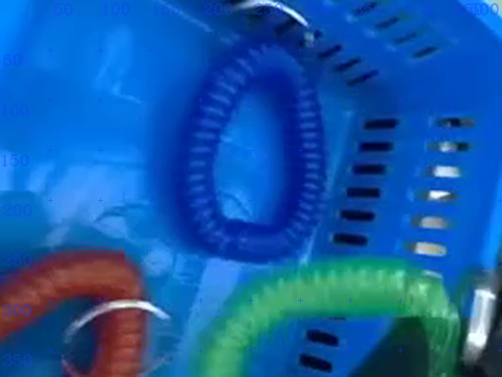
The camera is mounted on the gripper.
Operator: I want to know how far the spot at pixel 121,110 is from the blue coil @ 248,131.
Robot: 1.3 inches.
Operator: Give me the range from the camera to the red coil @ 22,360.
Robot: 5.7 inches.
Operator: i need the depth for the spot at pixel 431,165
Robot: 6.6 inches.
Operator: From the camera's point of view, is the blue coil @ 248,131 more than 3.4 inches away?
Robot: Yep.
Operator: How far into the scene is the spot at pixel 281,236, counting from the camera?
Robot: 6.8 inches.
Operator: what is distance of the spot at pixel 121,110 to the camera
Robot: 6.3 inches.
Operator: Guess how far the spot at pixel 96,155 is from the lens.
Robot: 6.1 inches.
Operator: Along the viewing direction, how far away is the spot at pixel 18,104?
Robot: 5.8 inches.
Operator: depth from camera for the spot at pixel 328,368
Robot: 6.8 inches.
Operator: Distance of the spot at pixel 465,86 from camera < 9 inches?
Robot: Yep.
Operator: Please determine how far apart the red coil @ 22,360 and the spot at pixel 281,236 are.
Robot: 2.6 inches.
